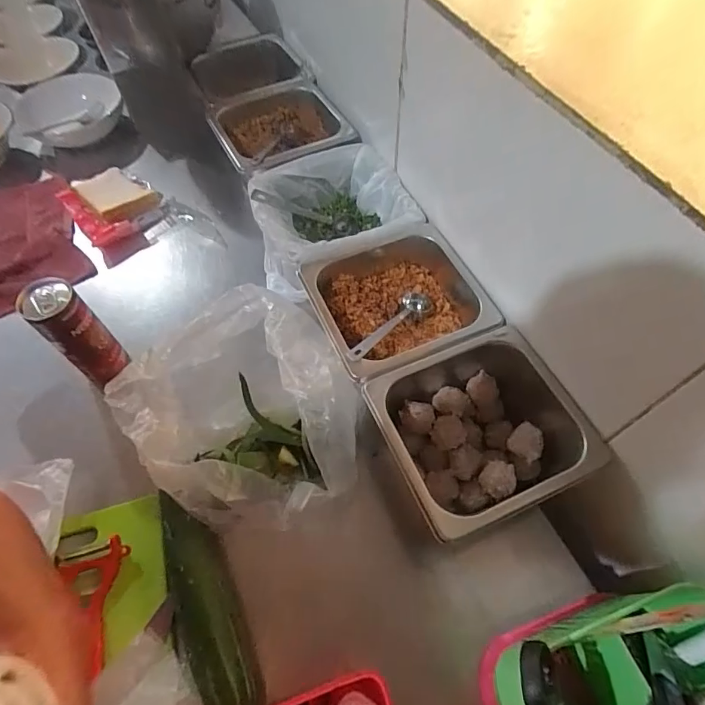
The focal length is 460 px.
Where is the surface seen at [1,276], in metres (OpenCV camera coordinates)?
(-0.480, -0.103, 0.634)

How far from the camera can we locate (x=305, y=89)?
699 mm

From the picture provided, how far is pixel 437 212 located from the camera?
22.17 inches

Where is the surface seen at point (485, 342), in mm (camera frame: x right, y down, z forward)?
(133, -10, 465)

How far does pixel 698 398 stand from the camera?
31.3 cm

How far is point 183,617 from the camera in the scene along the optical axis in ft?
1.296

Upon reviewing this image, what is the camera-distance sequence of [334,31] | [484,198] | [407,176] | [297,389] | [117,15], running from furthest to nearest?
1. [334,31]
2. [117,15]
3. [407,176]
4. [484,198]
5. [297,389]

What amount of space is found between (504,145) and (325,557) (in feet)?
1.588

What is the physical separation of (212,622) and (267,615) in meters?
0.160

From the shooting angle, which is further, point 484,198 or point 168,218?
point 168,218

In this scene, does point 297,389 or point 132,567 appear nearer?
point 297,389

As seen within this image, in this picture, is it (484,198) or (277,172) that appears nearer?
(484,198)

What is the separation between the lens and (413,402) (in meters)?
0.474

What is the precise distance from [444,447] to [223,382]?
248mm

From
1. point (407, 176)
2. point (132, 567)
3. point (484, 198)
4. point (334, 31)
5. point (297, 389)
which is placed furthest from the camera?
point (334, 31)

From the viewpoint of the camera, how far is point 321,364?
423mm

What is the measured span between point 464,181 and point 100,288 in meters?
0.520

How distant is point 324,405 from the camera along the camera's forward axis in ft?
1.296

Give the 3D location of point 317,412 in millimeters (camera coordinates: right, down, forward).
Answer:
(-30, 51, 395)

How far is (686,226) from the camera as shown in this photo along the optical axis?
0.885 feet

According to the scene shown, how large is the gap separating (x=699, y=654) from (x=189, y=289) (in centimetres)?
67.1

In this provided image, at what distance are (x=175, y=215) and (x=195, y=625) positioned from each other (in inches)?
21.35

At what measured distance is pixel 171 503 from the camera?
416mm
